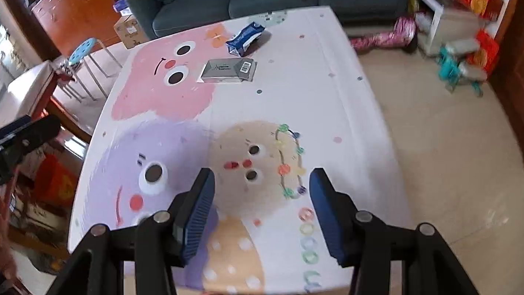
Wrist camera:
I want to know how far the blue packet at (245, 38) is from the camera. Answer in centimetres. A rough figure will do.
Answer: The camera is 49 cm from the blue packet at (245, 38).
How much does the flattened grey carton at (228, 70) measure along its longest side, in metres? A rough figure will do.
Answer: It's about 0.11 m long.
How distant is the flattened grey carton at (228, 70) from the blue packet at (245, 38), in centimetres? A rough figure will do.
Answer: Around 9 cm, point to point.
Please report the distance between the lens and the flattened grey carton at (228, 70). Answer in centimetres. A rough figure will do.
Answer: Somewhere near 46 cm.
